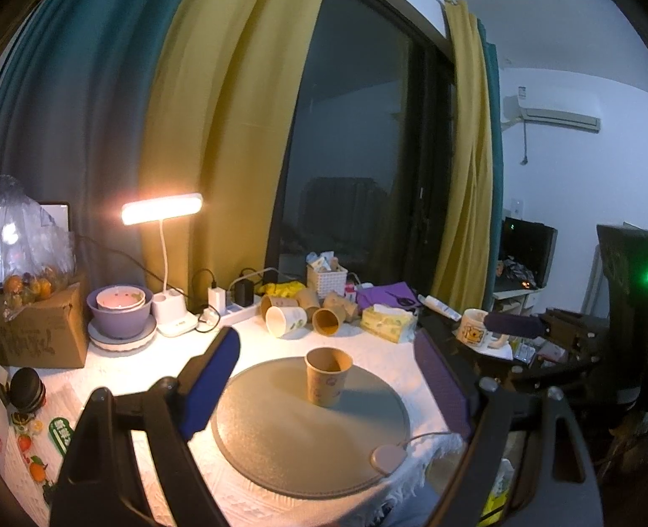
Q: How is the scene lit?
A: A warm lamp brightly lights the left side of the table, while the right side of the room is dimmer.
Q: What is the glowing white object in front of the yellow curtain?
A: It is a desk lamp that is switched on.
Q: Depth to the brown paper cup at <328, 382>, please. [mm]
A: 350 millimetres
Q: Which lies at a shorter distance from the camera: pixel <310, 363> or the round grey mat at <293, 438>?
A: the round grey mat at <293, 438>
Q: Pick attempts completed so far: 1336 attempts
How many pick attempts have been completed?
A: 1336 pick attempts have been completed so far.
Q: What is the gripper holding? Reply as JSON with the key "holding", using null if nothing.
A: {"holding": null}
